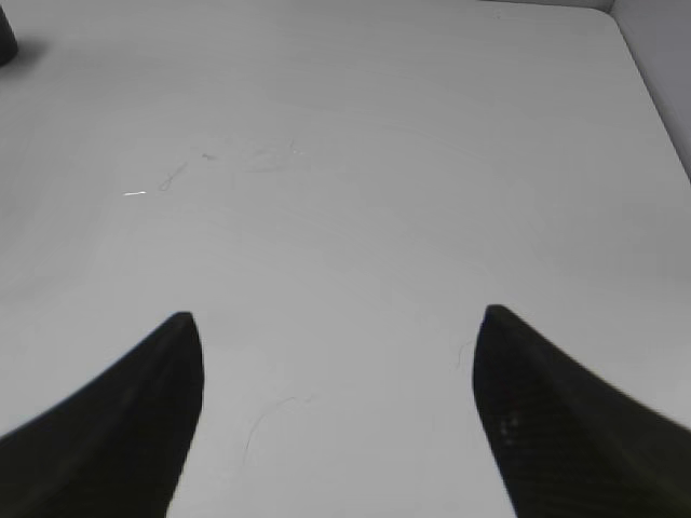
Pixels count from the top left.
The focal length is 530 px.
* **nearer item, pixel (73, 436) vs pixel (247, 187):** pixel (73, 436)
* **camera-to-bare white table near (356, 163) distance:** 44 cm
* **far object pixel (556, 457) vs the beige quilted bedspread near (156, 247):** not visible
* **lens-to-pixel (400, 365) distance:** 33 cm
